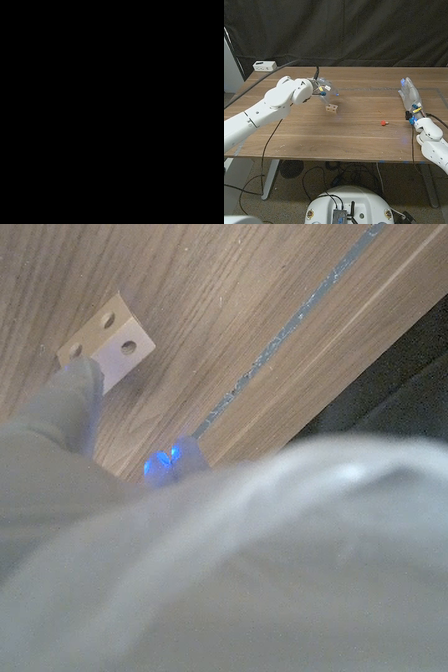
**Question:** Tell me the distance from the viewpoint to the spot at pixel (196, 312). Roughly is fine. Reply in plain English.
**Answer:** 9 inches from the camera.

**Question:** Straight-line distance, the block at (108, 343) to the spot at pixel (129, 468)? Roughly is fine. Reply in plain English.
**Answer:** I'd say 8 inches.

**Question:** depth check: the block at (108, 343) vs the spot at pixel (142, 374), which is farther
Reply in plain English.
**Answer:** The spot at pixel (142, 374).

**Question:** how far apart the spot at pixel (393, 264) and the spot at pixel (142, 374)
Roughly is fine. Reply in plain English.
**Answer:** Roughly 12 inches.

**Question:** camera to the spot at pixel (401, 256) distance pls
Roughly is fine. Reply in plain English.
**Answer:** The spot at pixel (401, 256) sits about 13 inches away.

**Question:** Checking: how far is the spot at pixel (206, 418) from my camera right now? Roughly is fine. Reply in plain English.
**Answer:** Roughly 14 inches.

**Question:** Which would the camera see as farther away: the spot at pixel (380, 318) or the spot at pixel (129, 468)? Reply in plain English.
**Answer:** The spot at pixel (380, 318) is further away.

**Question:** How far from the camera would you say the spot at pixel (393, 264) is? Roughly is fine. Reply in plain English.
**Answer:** Approximately 13 inches.

